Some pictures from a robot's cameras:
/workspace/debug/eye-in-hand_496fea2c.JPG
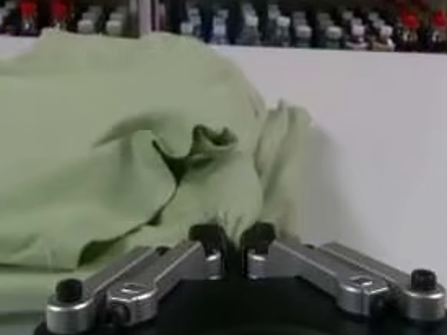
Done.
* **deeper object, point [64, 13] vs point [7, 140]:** Point [64, 13]
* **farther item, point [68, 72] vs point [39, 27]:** Point [39, 27]
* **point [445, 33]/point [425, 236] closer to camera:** Point [425, 236]
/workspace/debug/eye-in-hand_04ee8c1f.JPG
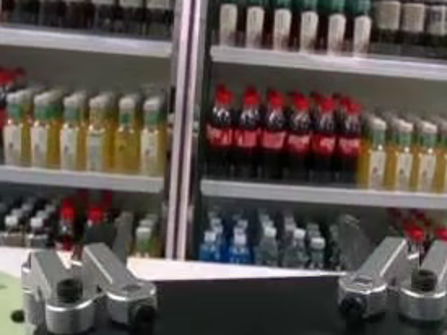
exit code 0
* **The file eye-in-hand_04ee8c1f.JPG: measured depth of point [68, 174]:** 56.8 in
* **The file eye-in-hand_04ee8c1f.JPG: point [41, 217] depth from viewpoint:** 60.9 in
